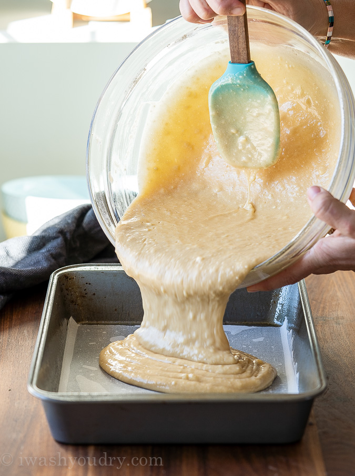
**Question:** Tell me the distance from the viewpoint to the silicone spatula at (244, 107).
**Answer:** 628 mm

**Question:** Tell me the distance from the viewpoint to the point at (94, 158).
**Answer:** 669 mm

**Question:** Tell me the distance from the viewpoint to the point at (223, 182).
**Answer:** 678 mm

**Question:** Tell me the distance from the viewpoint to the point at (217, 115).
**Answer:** 637 mm

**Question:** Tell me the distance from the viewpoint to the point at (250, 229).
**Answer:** 617 mm

